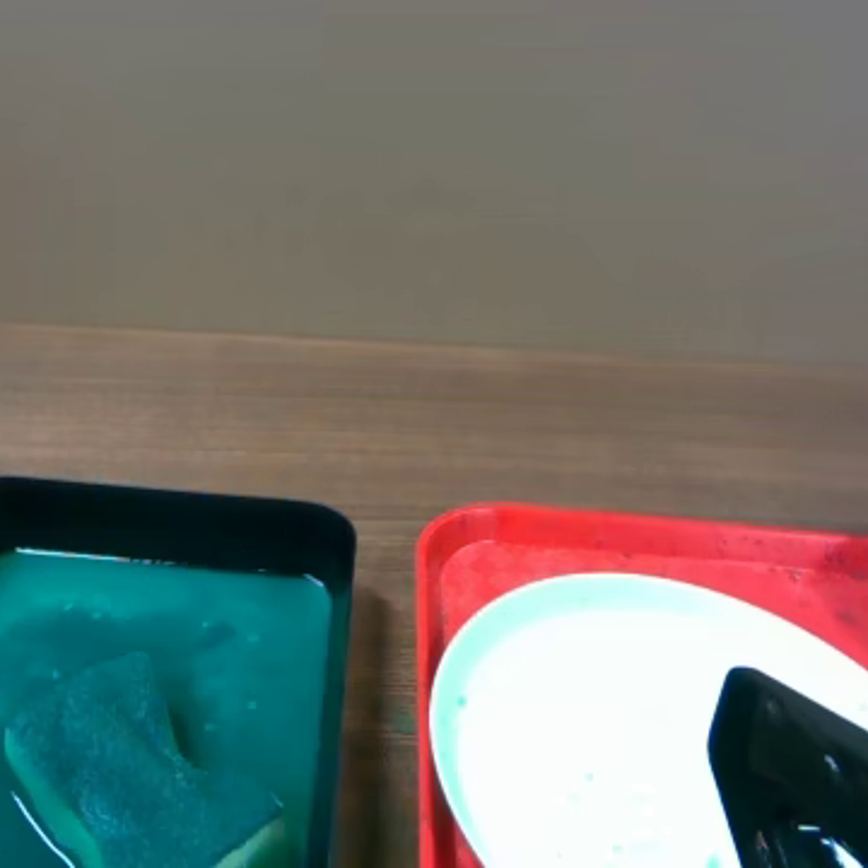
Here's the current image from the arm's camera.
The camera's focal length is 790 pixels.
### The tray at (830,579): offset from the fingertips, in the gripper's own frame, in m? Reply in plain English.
It's 0.253 m to the right, 0.164 m down and 0.248 m forward in the gripper's frame.

